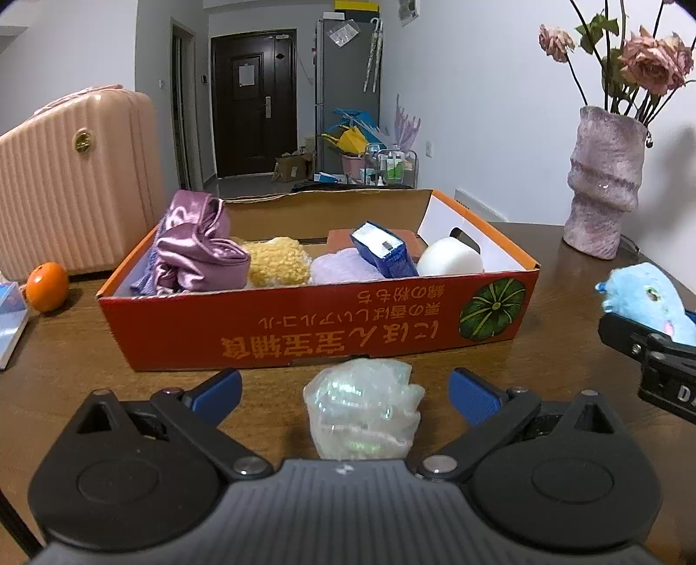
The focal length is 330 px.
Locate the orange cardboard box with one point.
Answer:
(312,322)

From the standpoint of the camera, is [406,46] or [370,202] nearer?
[370,202]

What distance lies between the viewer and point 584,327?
0.266 metres

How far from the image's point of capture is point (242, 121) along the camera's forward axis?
3.890 meters

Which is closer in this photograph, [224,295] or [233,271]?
[224,295]

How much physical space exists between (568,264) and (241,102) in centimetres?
455.1

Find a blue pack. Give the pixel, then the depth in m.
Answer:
[383,252], 0.241 m

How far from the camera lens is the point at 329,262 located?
271mm

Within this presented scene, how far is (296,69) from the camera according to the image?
3.623 metres

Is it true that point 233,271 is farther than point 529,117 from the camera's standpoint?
No

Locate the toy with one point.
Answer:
[647,300]

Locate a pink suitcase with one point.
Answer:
[73, 186]

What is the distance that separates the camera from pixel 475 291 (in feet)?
0.705

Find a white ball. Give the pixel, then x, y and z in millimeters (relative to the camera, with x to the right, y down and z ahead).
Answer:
[450, 259], at (87, -26, 263)

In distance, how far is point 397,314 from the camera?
0.707 ft

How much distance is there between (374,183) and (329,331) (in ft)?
6.313

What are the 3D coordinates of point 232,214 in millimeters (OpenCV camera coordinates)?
(-142, -95, 381)

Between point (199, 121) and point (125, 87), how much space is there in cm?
173.3

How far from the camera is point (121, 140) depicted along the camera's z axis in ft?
0.905

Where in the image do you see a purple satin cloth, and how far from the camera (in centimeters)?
(195, 249), 19.2 centimeters

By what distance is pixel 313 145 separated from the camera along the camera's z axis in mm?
4075

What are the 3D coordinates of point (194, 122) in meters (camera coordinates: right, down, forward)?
(-1.759, -1.942, 3.097)

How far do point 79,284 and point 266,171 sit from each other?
14.578ft
